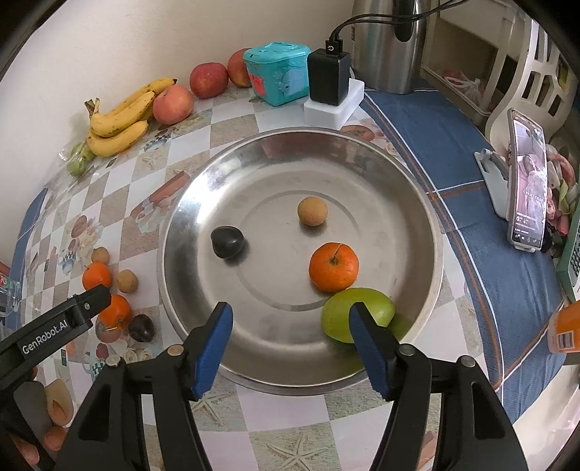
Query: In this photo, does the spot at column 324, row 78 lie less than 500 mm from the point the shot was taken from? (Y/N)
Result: Y
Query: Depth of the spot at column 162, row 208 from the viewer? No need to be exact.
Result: Maybe 232 mm.
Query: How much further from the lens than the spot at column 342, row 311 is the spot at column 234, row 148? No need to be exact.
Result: 77 mm more distance.
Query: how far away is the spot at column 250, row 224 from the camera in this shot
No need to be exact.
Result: 208 mm.
